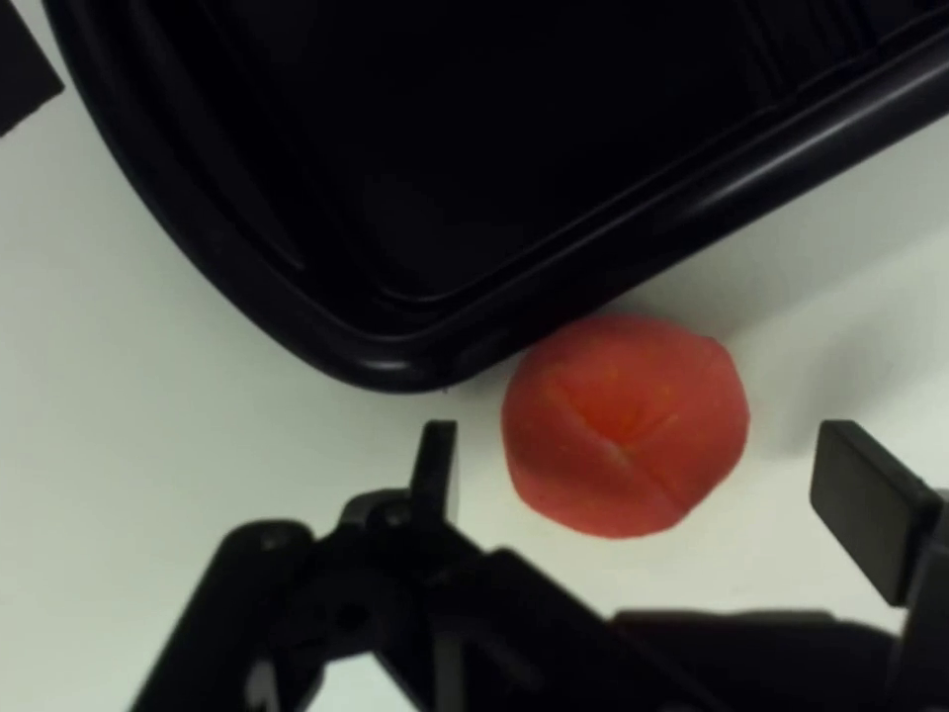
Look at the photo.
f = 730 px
Please report the distance between the lens and the black tray. Report lengths in mm.
Answer:
162 mm.
Check whether the width of the orange is under 100 mm. Return a boolean.
Answer:
True
